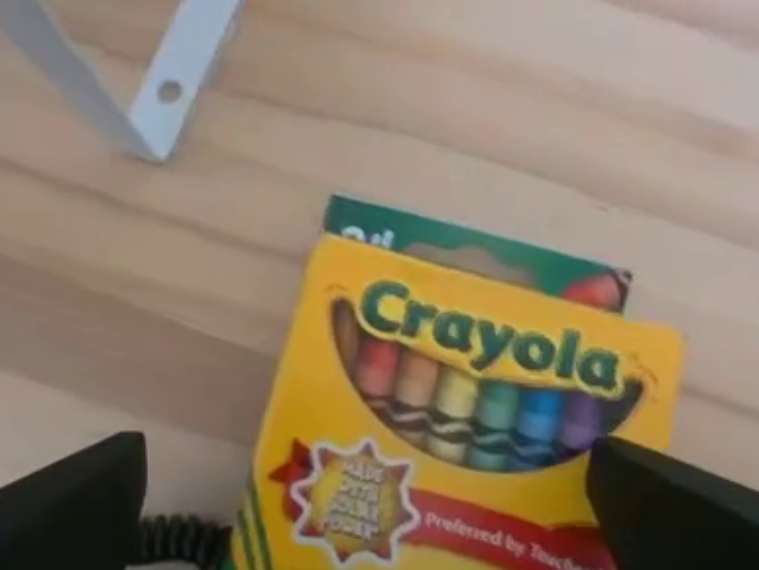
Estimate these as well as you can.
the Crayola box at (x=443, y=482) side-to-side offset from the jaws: Right 1.2 cm
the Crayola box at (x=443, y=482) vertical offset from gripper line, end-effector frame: Down 0.8 cm
